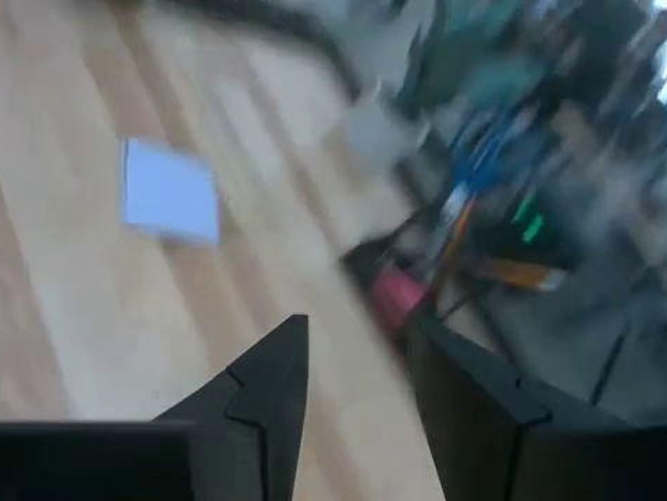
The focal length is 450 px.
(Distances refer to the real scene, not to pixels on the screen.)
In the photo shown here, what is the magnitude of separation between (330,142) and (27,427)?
0.554 m

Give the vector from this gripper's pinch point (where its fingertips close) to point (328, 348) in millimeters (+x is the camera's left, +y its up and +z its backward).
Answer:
(11, -63, -270)

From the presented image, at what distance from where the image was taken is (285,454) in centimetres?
7.4

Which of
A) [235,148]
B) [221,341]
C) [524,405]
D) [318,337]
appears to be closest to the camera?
[524,405]

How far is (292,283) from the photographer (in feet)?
1.280

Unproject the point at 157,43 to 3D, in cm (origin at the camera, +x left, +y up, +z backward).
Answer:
(17.4, 20.4, -43.8)

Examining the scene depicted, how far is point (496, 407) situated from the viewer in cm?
6.6

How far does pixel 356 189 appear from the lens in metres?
0.548

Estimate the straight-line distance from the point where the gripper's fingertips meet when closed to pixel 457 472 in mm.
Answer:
39

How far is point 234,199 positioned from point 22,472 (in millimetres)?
372

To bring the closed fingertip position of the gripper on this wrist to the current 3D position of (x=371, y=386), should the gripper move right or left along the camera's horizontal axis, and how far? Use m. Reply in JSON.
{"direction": "right", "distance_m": 0.026}

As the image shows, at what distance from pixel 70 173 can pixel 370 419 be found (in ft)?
0.959

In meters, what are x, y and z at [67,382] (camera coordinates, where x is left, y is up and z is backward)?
(0.143, -0.071, -0.235)

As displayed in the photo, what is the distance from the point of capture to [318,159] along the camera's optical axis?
52.7 cm

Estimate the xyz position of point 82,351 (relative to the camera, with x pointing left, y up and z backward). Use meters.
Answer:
(0.142, -0.057, -0.248)

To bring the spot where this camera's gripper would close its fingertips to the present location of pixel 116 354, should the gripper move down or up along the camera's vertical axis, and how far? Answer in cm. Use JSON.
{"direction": "down", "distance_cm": 4.2}

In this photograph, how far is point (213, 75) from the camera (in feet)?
1.558

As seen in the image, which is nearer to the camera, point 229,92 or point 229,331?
point 229,331

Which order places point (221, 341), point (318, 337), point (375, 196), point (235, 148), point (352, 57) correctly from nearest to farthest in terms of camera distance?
point (221, 341) → point (318, 337) → point (235, 148) → point (375, 196) → point (352, 57)

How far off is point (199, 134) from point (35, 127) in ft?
0.455

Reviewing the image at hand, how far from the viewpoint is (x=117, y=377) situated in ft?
0.830

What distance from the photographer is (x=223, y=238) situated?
0.364 meters

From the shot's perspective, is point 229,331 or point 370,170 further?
point 370,170

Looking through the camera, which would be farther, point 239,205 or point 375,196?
point 375,196

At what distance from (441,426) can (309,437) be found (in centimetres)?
25.8

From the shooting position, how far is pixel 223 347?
0.311 metres

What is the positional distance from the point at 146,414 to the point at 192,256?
12.0 cm
